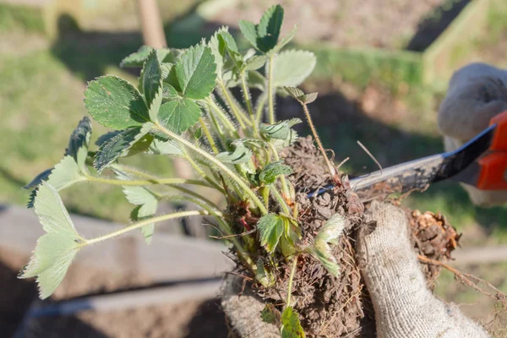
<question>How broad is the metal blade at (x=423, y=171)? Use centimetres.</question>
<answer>Maybe 2.2 centimetres.</answer>
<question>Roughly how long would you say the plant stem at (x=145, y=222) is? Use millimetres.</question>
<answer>Roughly 88 millimetres.</answer>
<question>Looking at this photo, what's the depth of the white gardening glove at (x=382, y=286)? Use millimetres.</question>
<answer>Somewhere near 469 millimetres.</answer>
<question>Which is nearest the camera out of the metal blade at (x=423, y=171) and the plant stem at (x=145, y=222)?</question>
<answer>The plant stem is in front.</answer>
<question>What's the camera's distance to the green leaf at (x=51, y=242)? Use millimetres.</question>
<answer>That's 430 millimetres.</answer>
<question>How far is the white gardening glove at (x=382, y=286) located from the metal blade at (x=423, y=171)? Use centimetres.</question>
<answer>I get 10.7 centimetres.</answer>
